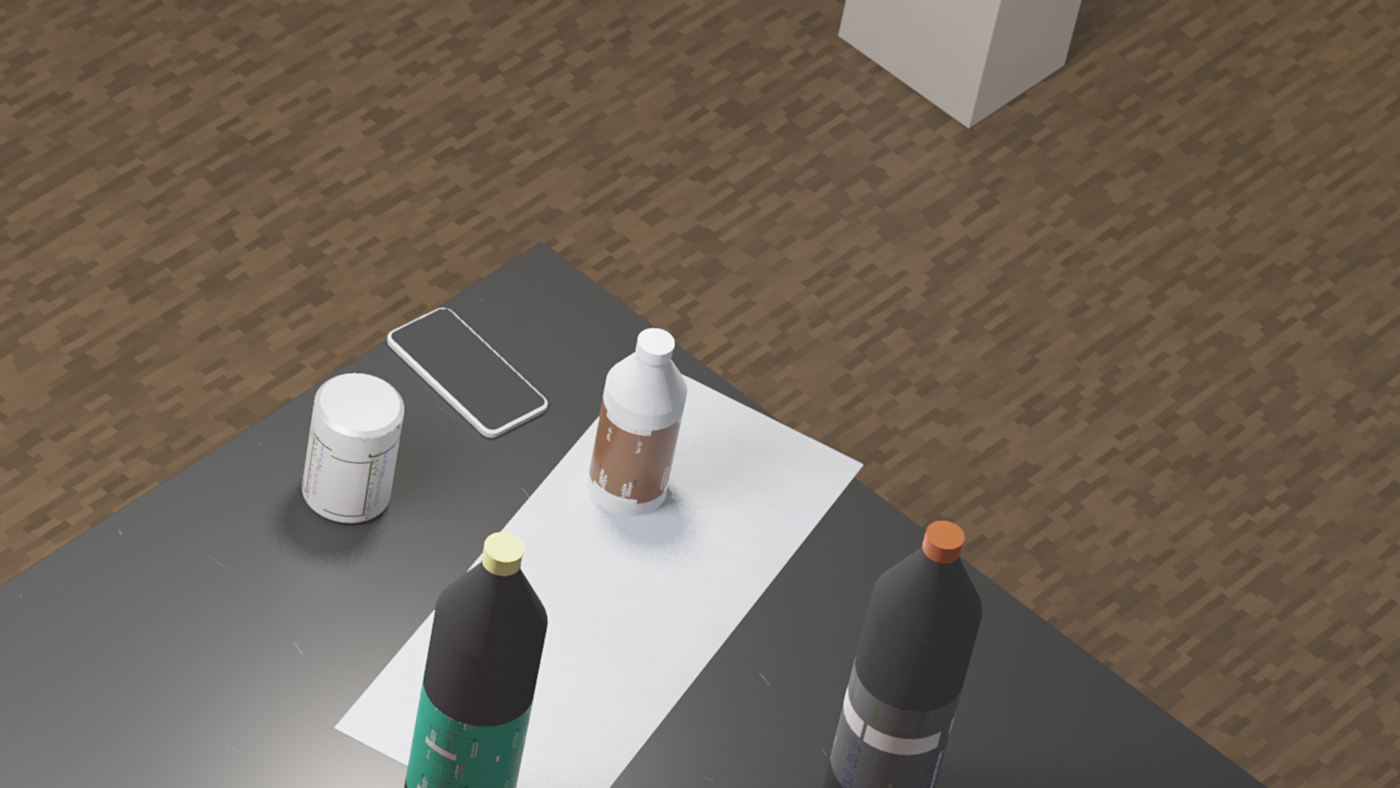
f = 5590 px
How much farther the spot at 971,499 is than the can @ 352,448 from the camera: 1.07 metres.
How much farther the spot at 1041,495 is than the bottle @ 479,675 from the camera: 1.41 metres.
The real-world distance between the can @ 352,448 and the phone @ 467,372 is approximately 0.23 metres.
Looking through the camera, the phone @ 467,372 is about 4.79 metres away.
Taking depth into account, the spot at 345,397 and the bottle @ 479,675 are 0.41 metres apart.
